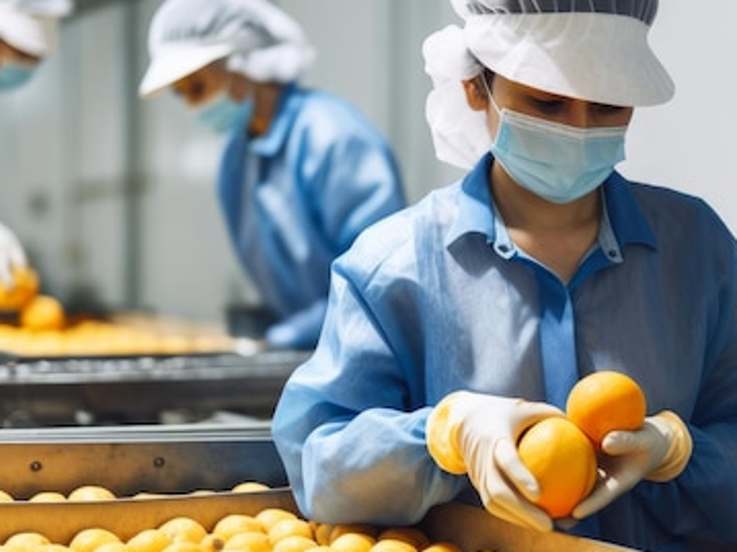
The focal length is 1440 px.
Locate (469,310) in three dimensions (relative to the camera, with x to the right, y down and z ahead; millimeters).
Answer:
(142, 49, 2026)

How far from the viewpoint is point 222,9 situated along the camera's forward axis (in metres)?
4.67

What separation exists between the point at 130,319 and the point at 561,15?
4183 millimetres

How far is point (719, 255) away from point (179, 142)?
25.3 ft

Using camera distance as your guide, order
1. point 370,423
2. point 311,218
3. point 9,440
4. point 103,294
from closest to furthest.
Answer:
point 370,423
point 9,440
point 311,218
point 103,294

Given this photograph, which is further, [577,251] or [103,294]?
[103,294]

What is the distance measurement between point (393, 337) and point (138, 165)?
8.37 m

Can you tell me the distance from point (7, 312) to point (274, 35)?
1618 mm

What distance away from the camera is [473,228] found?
6.67 ft

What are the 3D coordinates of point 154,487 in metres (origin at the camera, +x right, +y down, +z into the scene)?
(-0.36, 0.36, 2.46)

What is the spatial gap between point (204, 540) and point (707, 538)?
0.73 meters

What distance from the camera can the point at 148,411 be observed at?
3.59 m

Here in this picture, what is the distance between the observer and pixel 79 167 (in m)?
11.3

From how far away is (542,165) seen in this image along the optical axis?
2.04 meters

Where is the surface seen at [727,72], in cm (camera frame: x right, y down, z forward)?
(133, -75, 528)

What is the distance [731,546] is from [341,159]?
7.96 feet

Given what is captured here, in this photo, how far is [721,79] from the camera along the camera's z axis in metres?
5.30

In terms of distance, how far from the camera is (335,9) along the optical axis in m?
7.61

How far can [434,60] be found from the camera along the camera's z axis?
86.7 inches

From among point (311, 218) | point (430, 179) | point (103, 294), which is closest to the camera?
point (311, 218)

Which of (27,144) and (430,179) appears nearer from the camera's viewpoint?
(430,179)

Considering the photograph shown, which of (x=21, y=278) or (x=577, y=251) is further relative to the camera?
(x=21, y=278)

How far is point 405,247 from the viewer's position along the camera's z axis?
2.06 meters
